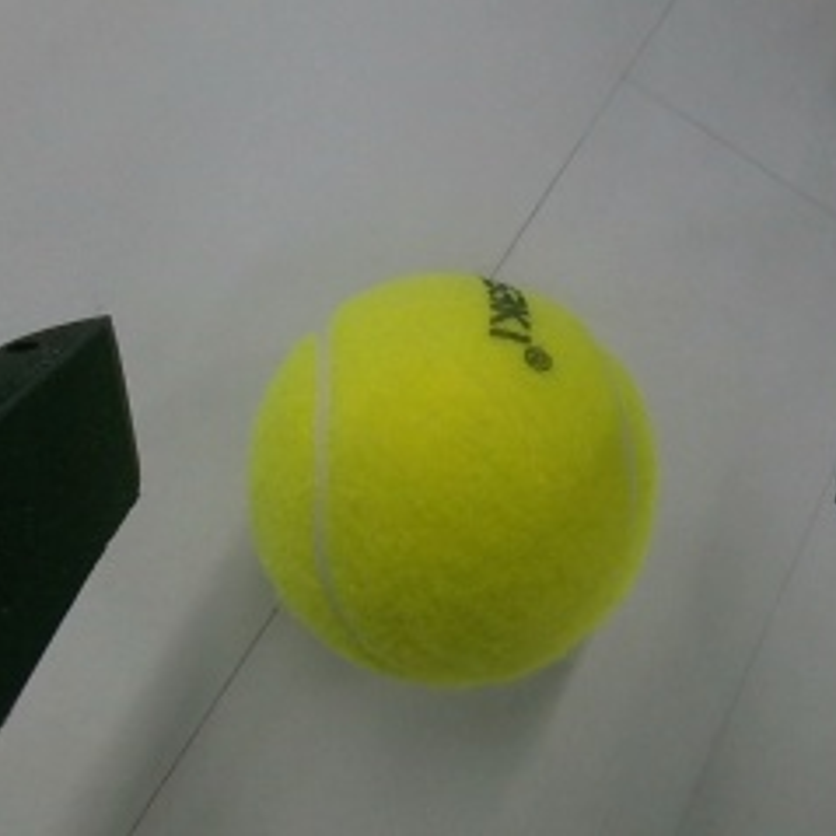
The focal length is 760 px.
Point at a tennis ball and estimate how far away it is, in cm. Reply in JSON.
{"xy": [452, 477], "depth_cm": 9.5}
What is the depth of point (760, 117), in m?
0.203
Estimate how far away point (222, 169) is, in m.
0.171
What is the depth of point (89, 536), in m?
0.081
